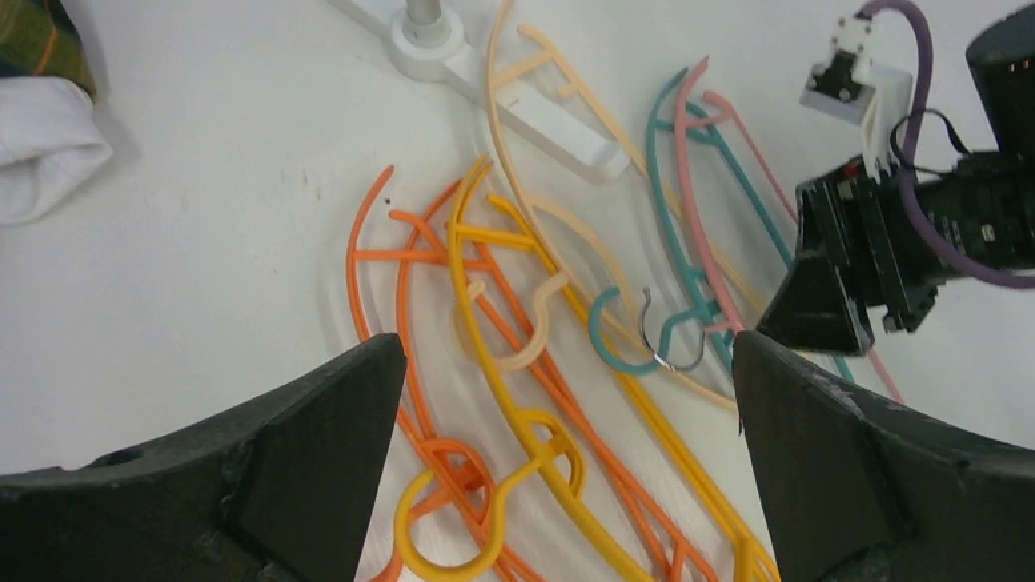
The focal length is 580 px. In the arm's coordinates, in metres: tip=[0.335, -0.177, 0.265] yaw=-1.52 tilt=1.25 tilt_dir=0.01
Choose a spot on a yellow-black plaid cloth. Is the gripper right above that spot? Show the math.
Yellow-black plaid cloth: at (40, 47)
Going straight down, the gripper lands at: (523, 425)
Error right in the image ≈ -0.315 m
Error up in the image ≈ 0.228 m
Image right, in the arm's axes = (cos(yaw), sin(yaw)) = (cos(-1.52), sin(-1.52)) = (0.051, -0.999)
Image up, in the arm's axes = (-sin(yaw), cos(yaw)) = (0.999, 0.051)
Move = error right · image right + error up · image up = -0.315 · (0.051, -0.999) + 0.228 · (0.999, 0.051) = (0.212, 0.326) m
Goal = tip + move = (0.335, -0.177) + (0.212, 0.326) = (0.547, 0.149) m
Distance to move = √(0.212² + 0.326²) = 0.389 m
Lined up (within 0.02 m)? 0.389 ≥ 0.02, so no
